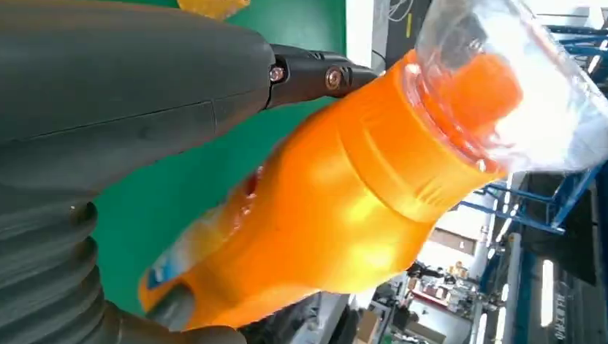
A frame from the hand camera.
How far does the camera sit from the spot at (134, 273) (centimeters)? roughly 38.5 centimeters
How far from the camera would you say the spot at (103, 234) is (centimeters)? roughly 34.1 centimeters
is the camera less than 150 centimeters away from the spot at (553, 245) no
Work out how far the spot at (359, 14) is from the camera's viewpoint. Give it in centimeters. roughly 72.2 centimeters
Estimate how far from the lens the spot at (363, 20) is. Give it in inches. roughly 29.0 inches
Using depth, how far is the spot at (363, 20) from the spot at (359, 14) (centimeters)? roughly 2.2 centimeters
